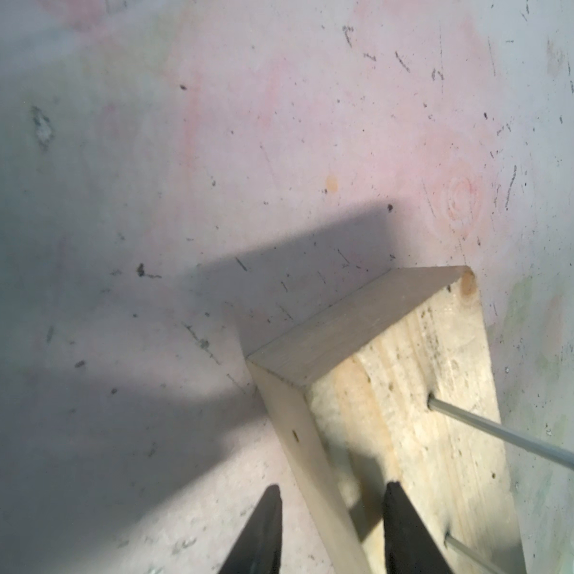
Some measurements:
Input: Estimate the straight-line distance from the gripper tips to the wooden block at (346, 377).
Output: Around 3.5 centimetres
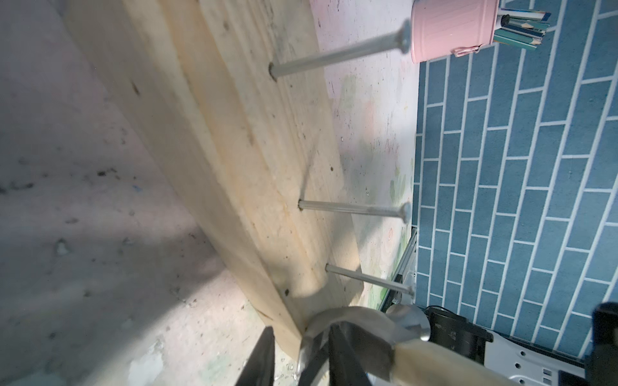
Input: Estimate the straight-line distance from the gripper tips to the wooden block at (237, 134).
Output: Around 7.9 centimetres
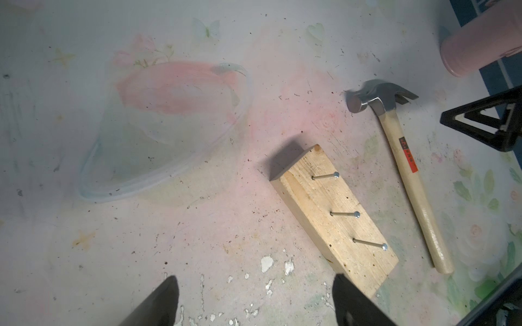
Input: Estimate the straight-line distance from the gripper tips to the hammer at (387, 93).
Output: Around 37.9 centimetres
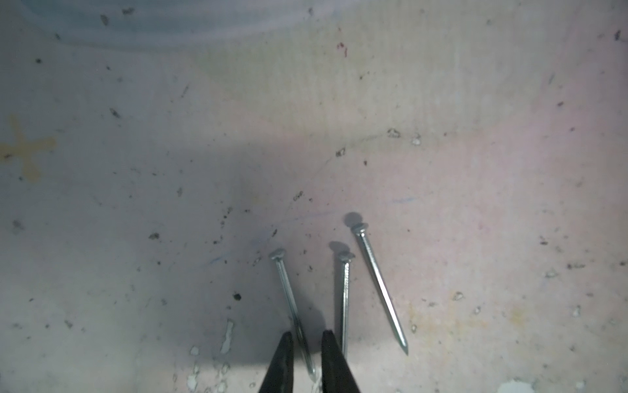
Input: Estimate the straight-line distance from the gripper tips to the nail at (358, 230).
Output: Around 4.8 centimetres
